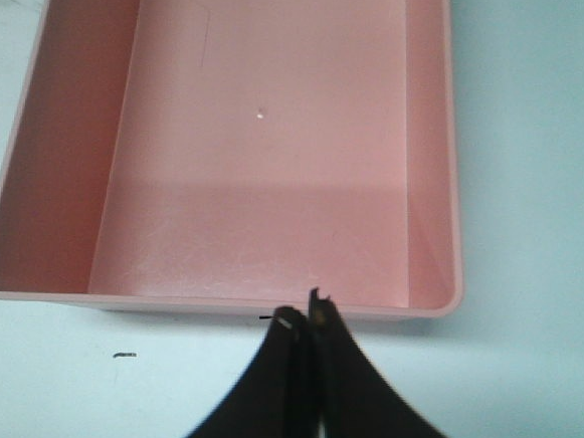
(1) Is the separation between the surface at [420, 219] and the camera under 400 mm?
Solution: yes
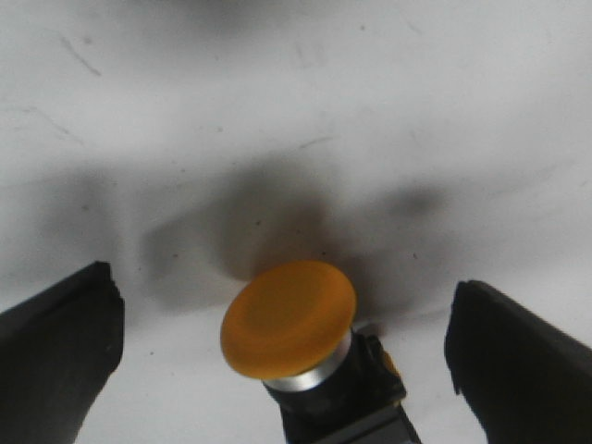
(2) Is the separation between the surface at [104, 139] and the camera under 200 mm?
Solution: yes
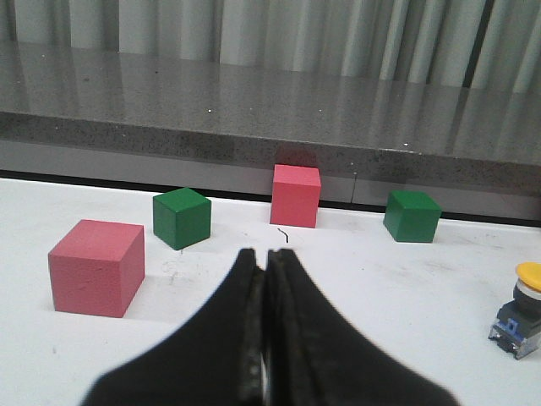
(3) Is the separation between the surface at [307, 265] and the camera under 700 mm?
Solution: yes
